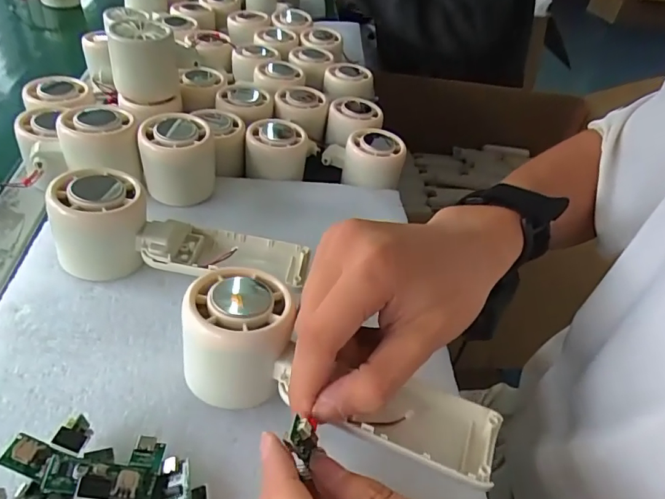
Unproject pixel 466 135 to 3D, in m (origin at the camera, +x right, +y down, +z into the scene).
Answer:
(0.287, -0.243, 1.006)

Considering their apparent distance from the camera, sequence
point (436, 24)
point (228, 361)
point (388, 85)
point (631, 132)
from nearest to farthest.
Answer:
1. point (228, 361)
2. point (631, 132)
3. point (436, 24)
4. point (388, 85)

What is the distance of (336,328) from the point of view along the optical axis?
0.202 metres

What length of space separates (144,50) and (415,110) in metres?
0.629

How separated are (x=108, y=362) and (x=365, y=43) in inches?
39.96

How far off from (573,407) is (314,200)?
24.9cm

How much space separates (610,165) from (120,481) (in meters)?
0.344

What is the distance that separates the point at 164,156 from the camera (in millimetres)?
347

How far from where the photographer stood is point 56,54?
2.319 ft

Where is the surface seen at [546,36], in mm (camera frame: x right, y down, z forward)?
(650, -648, 1433)

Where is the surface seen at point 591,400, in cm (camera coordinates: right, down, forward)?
(14.9, 8.7, 27.0)

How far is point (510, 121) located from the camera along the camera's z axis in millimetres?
1003

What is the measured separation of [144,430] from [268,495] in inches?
3.60

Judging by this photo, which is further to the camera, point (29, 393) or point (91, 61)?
point (91, 61)

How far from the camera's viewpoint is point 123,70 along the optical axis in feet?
1.342

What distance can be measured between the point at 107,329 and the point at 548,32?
1.566 metres

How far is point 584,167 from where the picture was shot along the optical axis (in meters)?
0.340

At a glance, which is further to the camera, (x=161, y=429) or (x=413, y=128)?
(x=413, y=128)

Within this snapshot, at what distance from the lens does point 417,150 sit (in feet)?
3.339

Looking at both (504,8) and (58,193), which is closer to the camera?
(58,193)

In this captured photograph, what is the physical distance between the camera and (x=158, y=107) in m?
0.438

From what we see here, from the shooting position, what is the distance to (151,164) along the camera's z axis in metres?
0.353

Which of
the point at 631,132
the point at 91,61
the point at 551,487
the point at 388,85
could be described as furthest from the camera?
the point at 388,85
